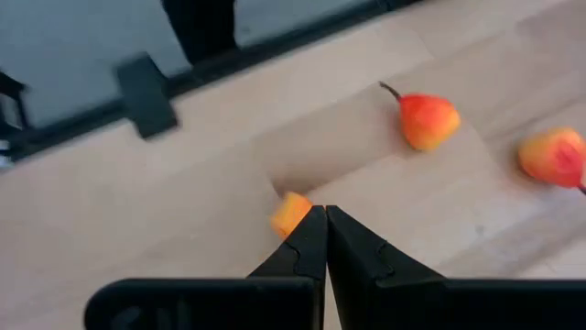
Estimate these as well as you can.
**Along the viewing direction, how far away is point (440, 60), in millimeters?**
204 mm

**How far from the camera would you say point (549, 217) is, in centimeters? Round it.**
17 cm

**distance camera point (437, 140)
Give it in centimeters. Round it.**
17 cm

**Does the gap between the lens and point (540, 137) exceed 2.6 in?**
yes

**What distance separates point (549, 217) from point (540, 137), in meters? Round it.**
0.05 m

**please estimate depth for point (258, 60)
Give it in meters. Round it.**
0.20 m

